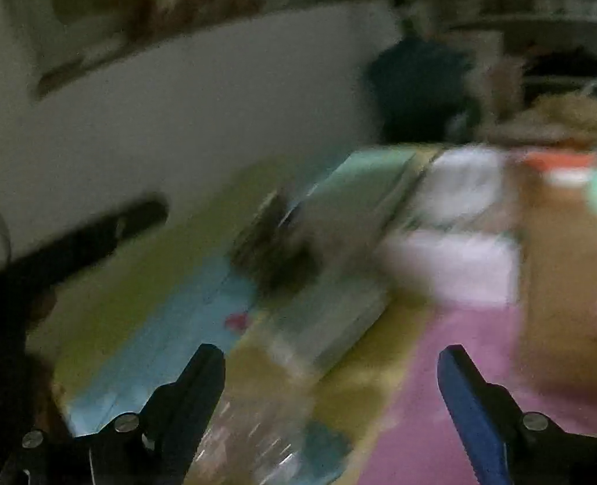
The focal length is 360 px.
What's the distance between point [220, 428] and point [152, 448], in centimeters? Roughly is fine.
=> About 11cm
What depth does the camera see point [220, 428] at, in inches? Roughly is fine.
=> About 7in
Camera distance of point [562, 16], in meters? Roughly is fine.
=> About 1.11m
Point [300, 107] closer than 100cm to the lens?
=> Yes
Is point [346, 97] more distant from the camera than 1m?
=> No
